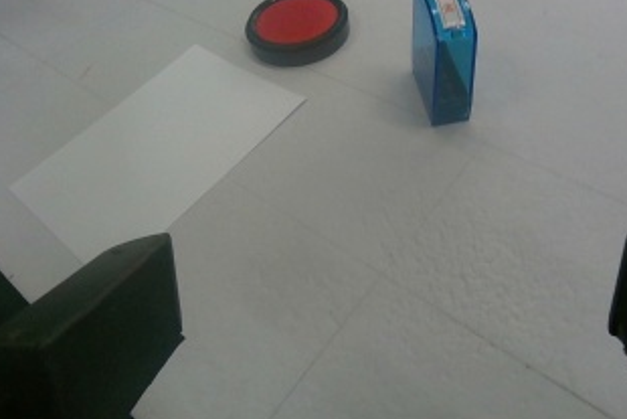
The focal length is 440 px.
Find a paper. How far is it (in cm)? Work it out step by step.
Location: (114, 187)
Opposite edges: (55, 233), (257, 77)
Apparent size = √((257 - 55)² + (233 - 77)²) = 255 px
Physical size ≈ 14.6 cm
Distance = focal length · physical size / apparent size = 440 · 14.6 / 255 = 25.2 cm
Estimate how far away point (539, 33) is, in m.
0.27
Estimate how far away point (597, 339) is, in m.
0.17
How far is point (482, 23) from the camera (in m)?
0.28
